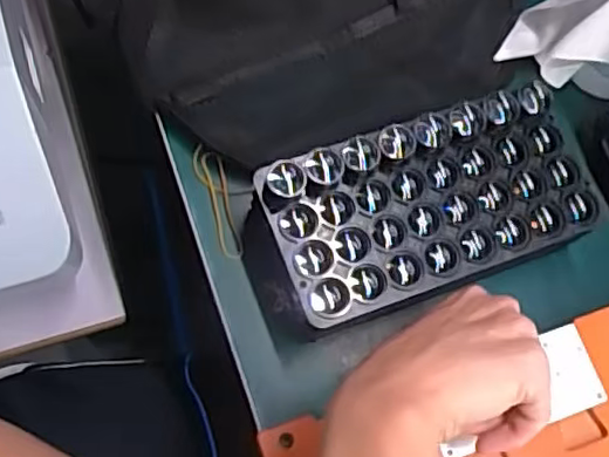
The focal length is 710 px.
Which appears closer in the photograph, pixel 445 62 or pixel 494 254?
pixel 494 254

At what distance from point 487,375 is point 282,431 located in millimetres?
122

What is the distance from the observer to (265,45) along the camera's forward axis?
1.641 feet

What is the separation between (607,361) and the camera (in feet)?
1.411

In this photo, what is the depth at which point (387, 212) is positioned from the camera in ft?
1.377

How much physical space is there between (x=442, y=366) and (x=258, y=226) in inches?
6.72

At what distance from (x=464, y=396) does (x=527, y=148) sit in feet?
0.604

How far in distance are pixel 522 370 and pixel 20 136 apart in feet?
1.272

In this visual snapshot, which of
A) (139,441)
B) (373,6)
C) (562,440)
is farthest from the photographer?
(139,441)

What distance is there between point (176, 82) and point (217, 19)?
5.7cm

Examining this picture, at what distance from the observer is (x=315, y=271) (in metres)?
0.408

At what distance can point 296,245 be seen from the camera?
40.9 centimetres

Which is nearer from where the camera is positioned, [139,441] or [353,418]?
[353,418]

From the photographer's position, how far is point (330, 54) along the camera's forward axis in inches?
19.88

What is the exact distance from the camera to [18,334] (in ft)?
2.057

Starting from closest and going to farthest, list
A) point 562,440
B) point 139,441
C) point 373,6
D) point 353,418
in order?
point 353,418
point 562,440
point 373,6
point 139,441

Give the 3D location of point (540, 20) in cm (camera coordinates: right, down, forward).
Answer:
(16.6, -14.6, 50.9)

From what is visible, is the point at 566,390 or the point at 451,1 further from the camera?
the point at 451,1

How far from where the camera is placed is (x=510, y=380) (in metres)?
0.339

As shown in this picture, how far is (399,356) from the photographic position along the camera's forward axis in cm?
34.6

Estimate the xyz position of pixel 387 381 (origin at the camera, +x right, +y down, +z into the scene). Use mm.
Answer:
(38, 70, 329)

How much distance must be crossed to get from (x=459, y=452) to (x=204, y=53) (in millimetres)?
303

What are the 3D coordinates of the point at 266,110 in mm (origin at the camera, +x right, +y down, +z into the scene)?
(-26, -81, 489)
